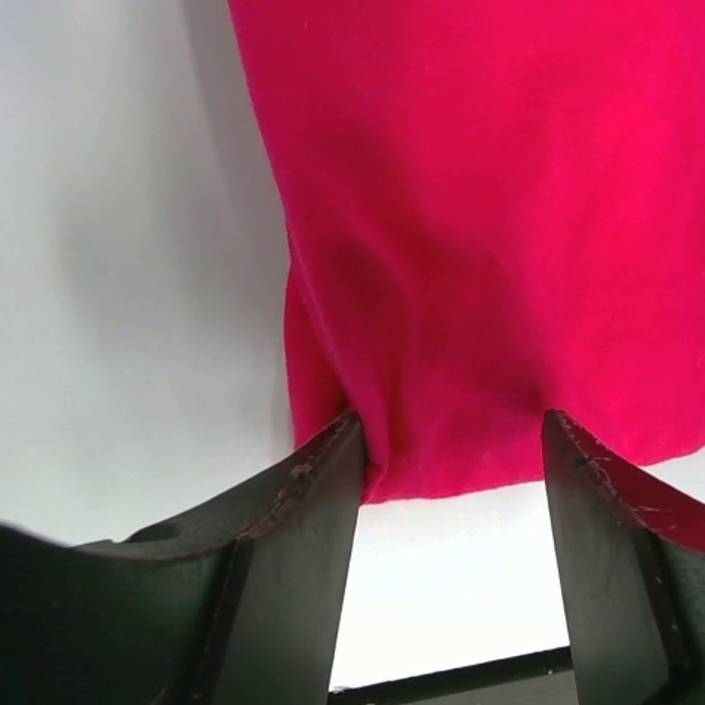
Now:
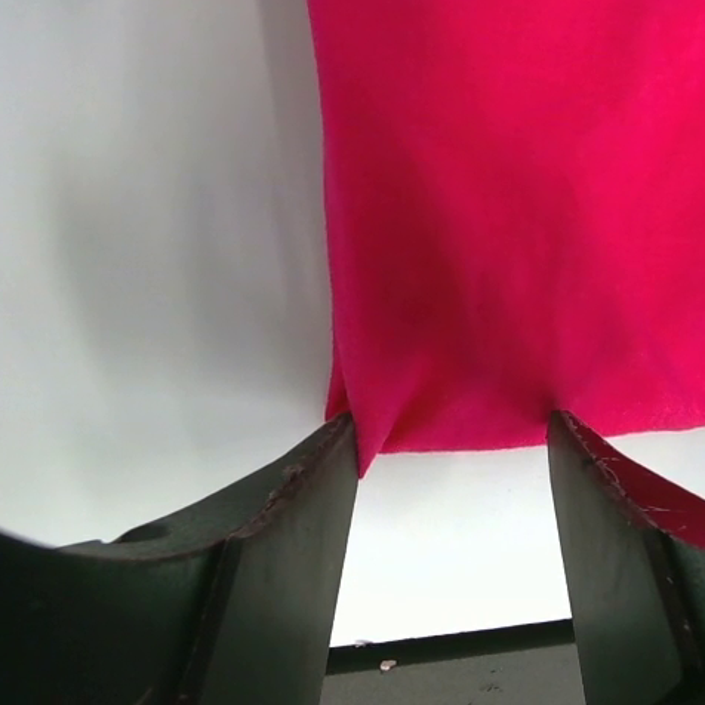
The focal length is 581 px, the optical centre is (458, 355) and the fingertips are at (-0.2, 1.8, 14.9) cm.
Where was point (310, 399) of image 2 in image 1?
[264, 444]
